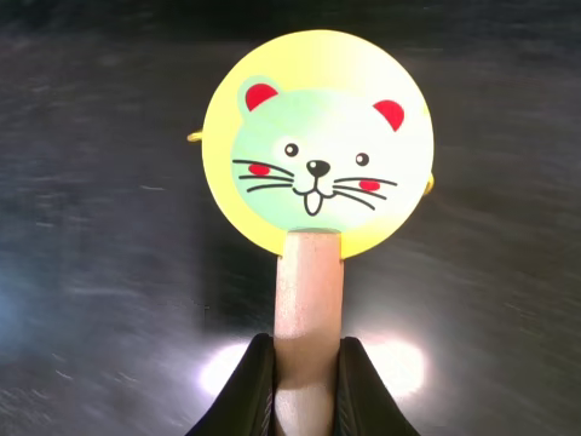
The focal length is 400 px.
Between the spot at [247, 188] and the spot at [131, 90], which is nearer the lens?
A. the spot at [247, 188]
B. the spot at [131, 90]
A
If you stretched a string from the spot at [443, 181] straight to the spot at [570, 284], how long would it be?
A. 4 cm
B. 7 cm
B
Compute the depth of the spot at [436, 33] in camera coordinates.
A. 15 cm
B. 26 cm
A
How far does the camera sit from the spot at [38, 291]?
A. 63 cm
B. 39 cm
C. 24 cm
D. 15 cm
D
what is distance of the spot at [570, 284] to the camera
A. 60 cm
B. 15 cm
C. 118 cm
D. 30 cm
B
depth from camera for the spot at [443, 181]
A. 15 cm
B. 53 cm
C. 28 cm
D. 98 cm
A
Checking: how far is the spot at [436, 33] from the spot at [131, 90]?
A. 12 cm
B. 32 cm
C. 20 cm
A
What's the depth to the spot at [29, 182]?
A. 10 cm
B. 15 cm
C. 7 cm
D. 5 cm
B
